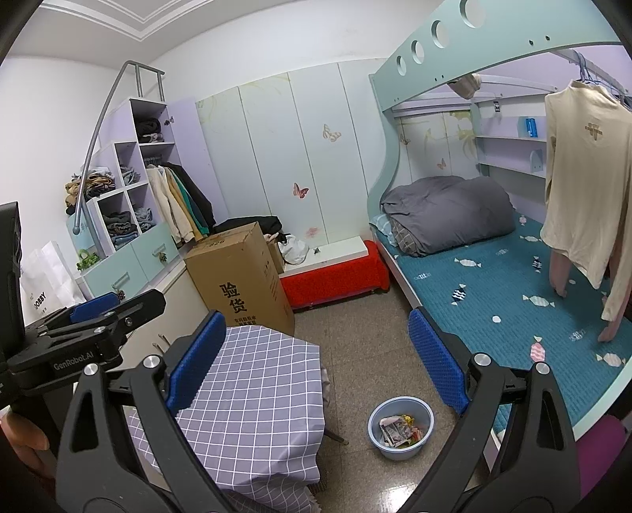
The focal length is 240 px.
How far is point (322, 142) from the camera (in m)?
1.75
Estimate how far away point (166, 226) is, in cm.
132.3
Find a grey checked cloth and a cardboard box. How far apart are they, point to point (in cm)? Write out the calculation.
Grey checked cloth: pixel (253, 424), depth ≈ 40.6 cm
Cardboard box: pixel (277, 259), depth ≈ 175.2 cm
Offset in the image plane ≈ 32.0 cm
Depth offset = 175.2 - 40.6 = 134.6 cm
Distance = √(offset in the image plane² + depth offset²) = √(32.0² + 134.6²) = 138.4 cm
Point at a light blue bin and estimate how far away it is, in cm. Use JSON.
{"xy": [413, 407], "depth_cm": 75.1}
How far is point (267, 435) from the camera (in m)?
0.38
